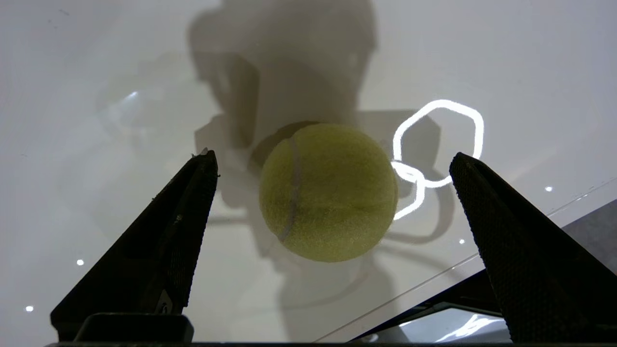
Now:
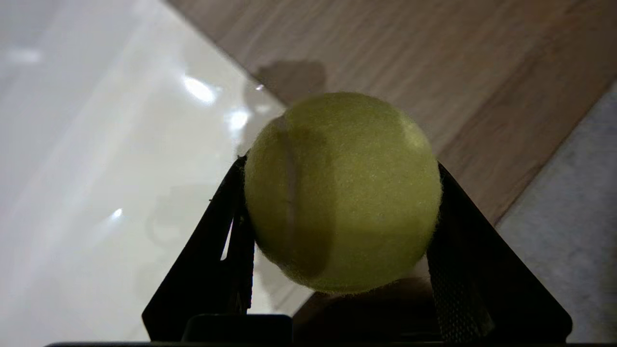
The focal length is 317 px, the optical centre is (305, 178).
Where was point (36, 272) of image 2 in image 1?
[148, 156]
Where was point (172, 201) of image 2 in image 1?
[388, 95]
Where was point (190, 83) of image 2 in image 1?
out of view
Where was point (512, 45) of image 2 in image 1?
out of view
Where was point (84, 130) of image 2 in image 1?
out of view
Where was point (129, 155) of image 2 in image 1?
out of view
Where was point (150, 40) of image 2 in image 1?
out of view
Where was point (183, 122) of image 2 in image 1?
out of view
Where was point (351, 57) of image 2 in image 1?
out of view
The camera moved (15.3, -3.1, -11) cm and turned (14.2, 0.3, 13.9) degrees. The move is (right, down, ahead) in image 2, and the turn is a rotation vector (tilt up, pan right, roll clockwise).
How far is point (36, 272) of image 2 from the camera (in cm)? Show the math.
Same point in image 1: (148, 156)
Lens distortion: small
With the camera's turn undone = (148, 156) rotated by (-14.2, -0.3, -13.9) degrees = (150, 275)
Disparity in x = 150 - 36 = 114 px
Pixels from centre = 150 - 305 = -155 px
Depth = (focal length * move right - pixels from centre * move ahead) / disparity = (317 * 15.3 - (-155) * (-11)) / 114 = (4850.1 - 1705) / 114 = 3145.1 / 114 = 27.6 cm
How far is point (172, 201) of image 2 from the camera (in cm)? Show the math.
Same point in image 1: (388, 95)
Lens distortion: small
With the camera's turn undone = (388, 95) rotated by (-14.2, -0.3, -13.9) degrees = (371, 158)
Disparity in x = 371 - 172 = 199 px
Pixels from centre = 371 - 305 = 66 px
Depth = (focal length * move right - pixels from centre * move ahead) / disparity = (317 * 15.3 - 66 * (-11)) / 199 = (4850.1 - (-726)) / 199 = 5576.1 / 199 = 28.0 cm
